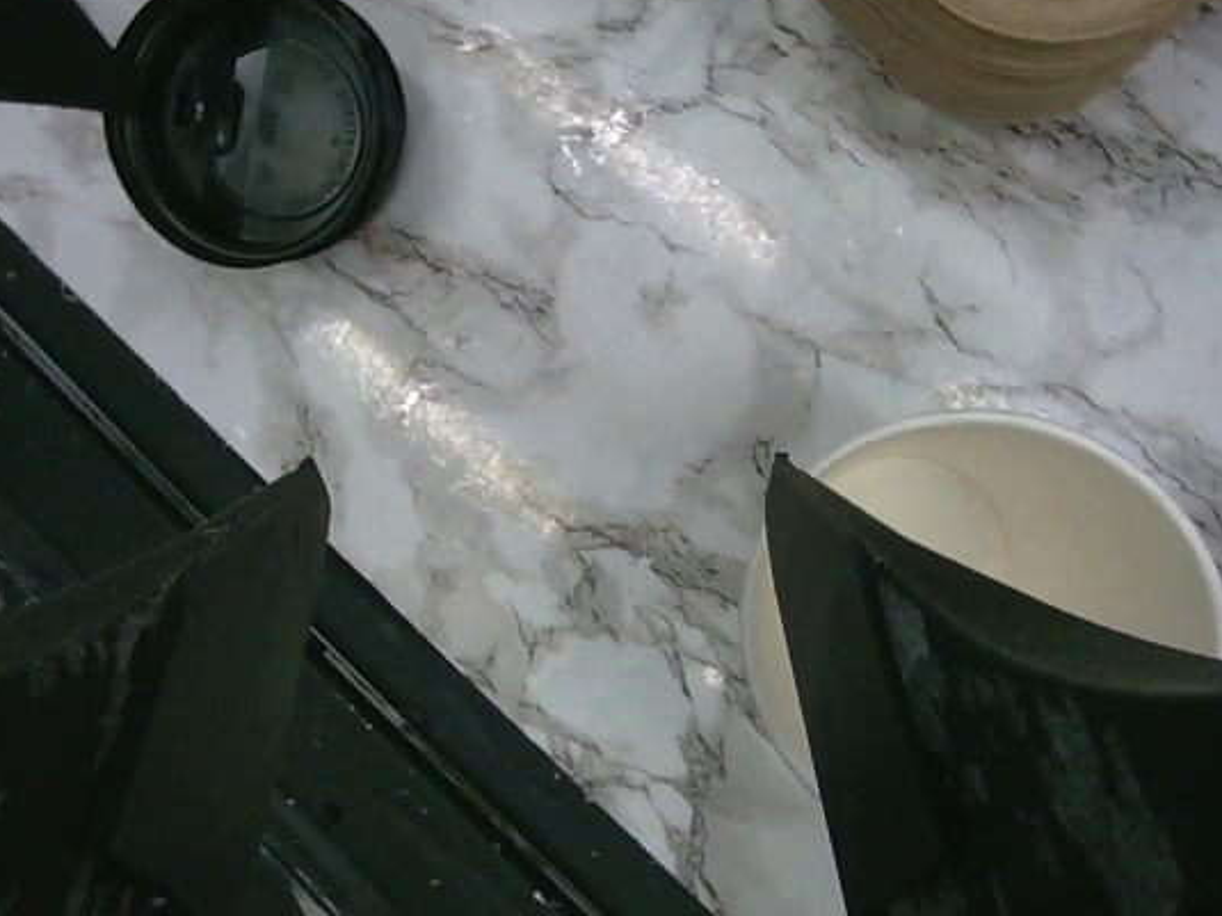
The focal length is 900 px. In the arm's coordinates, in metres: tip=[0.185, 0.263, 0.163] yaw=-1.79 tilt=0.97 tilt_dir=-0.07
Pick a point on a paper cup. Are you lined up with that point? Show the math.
Paper cup: at (1145, 560)
Going straight down, the gripper lands at: (660, 467)
Gap right in the picture ~ 0.108 m
Gap up in the picture ~ -0.017 m
Picture right, in the arm's axes = (cos(yaw), sin(yaw)) = (cos(-1.79), sin(-1.79)) = (-0.217, -0.976)
Picture up, in the arm's axes = (-sin(yaw), cos(yaw)) = (0.976, -0.217)
Move = gap right * picture right + gap up * picture up = 0.108 * (-0.217, -0.976) + (-0.017) * (0.976, -0.217) = (-0.040, -0.102) m
Target = tip + move = (0.185, 0.263) + (-0.040, -0.102) = (0.145, 0.161) m
Distance to move = sqrt((-0.040)**2 + (-0.102)**2) = 0.110 m
Lined up (within 0.02 m)? 0.110 >= 0.02, so no
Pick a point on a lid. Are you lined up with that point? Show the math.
Lid: at (256, 149)
Going straight down, the gripper lands at: (660, 467)
Gap right in the picture ~ -0.133 m
Gap up in the picture ~ 0.110 m
Picture right, in the arm's axes = (cos(yaw), sin(yaw)) = (cos(-1.79), sin(-1.79)) = (-0.217, -0.976)
Picture up, in the arm's axes = (-sin(yaw), cos(yaw)) = (0.976, -0.217)
Move = gap right * picture right + gap up * picture up = -0.133 * (-0.217, -0.976) + 0.110 * (0.976, -0.217) = (0.136, 0.106) m
Target = tip + move = (0.185, 0.263) + (0.136, 0.106) = (0.321, 0.369) m
Distance to move = sqrt(0.136**2 + 0.106**2) = 0.172 m
Lined up (within 0.02 m)? 0.172 >= 0.02, so no
